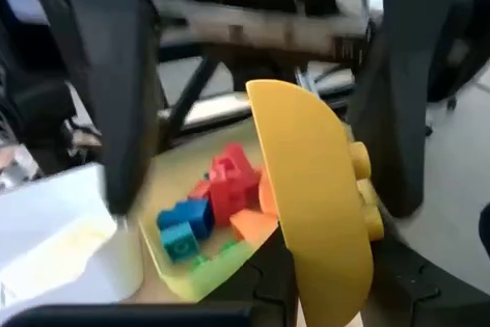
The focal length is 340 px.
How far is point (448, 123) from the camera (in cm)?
209.5
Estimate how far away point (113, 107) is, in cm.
7.9
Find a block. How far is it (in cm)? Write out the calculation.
Pixel: (179, 239)
Edges: (173, 227), (186, 259)
Size in pixels = √((186 - 173)² + (259 - 227)²) = 35 px
Physical size ≈ 3.6 cm
Depth = focal length · physical size / size in pixels = 340 · 3.6 / 35 = 35.0 cm
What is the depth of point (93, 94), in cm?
7.9
